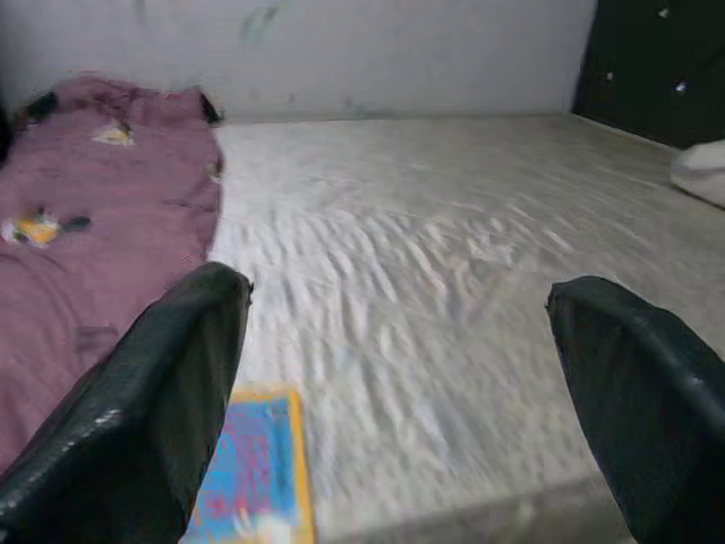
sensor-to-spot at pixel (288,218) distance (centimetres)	81.5
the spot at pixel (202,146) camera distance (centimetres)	106.8
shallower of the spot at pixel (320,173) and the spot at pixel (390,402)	spot at pixel (390,402)
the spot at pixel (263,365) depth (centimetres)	49.3
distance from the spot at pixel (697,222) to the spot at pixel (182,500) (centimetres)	104.4
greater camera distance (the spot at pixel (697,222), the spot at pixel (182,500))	spot at pixel (697,222)
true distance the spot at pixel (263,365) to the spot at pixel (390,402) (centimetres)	14.2
